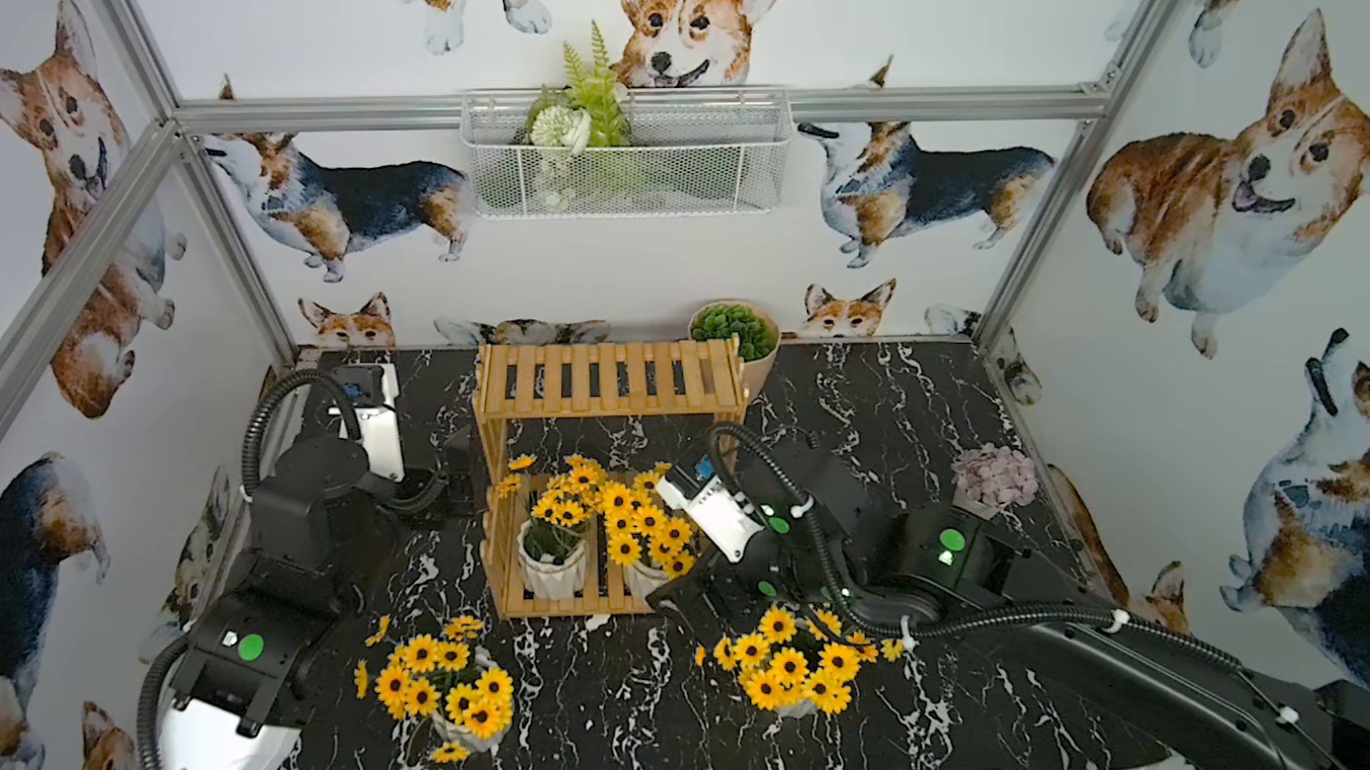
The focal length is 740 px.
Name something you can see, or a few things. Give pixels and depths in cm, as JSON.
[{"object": "green fern plant", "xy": [584, 112], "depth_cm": 83.3}, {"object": "white wire basket", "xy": [729, 157], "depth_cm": 87.0}, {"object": "beige pot green plant", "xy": [756, 332], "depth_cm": 111.0}]
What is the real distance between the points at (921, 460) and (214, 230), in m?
1.07
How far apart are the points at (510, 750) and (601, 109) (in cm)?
73.2
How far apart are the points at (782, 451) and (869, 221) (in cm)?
37.0
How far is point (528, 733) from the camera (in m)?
0.84
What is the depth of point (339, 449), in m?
0.49
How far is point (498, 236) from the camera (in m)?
1.12
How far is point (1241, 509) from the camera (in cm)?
79.4
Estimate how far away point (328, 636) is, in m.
0.46
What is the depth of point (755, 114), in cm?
93.3
